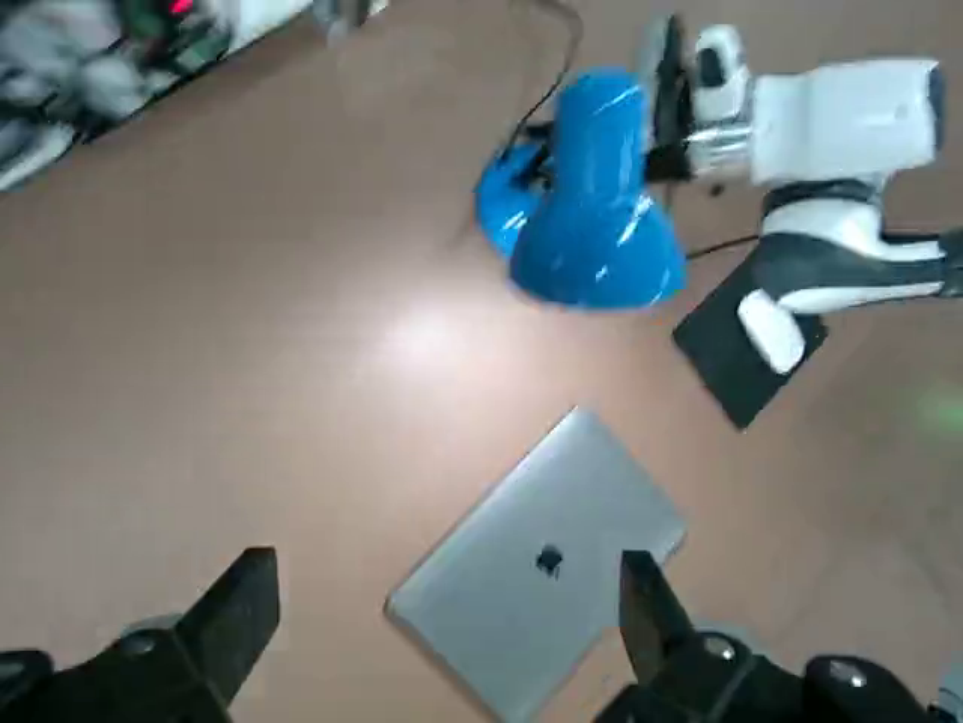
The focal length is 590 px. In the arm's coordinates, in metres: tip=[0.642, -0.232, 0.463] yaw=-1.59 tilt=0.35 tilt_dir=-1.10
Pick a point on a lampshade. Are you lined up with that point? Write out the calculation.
Lampshade: pixel (598, 204)
Going straight down, the gripper lands at: (343, 436)
Error right in the image ≈ 0.128 m
Error up in the image ≈ 0.155 m
Image right, in the arm's axes = (cos(yaw), sin(yaw)) = (cos(-1.59), sin(-1.59)) = (-0.019, -1.000)
Image up, in the arm's axes = (-sin(yaw), cos(yaw)) = (1.000, -0.019)
Move = error right × image right + error up × image up = 0.128 × (-0.019, -1.000) + 0.155 × (1.000, -0.019) = (0.153, -0.131) m
Target = tip + move = (0.642, -0.232) + (0.153, -0.131) = (0.795, -0.363) m
Distance to move = √(0.153² + (-0.131)²) = 0.201 m
Lined up (within 0.02 m)? 0.201 ≥ 0.02, so no
